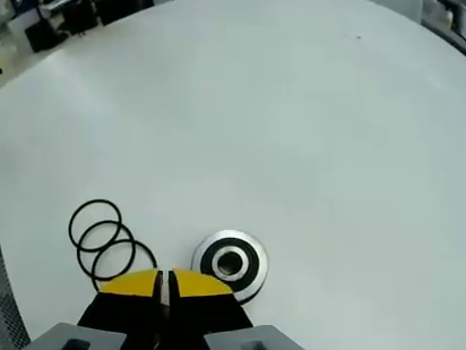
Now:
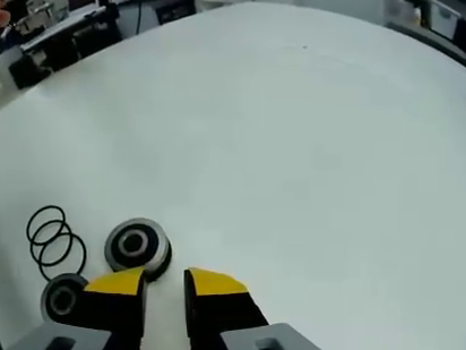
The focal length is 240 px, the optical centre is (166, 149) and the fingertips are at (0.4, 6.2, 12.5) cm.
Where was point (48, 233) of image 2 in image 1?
[98, 238]
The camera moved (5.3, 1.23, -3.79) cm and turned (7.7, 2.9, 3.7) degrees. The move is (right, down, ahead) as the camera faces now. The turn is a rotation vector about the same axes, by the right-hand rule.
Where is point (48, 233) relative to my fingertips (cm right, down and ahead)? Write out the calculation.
In image 1: (98, 238)
Lens distortion: too large to triangulate
Depth ≈ 18.2 cm
Right of the camera ≈ -10.3 cm
Down from the camera ≈ 7.4 cm
From the fingertips = (right, down, depth) − fingertips = (-10.3, 7.4, 18.2) − (0.4, 6.2, 12.5) = (-10.7, 1.2, 5.7) cm
If I closed now, would that point be between the fingertips? no
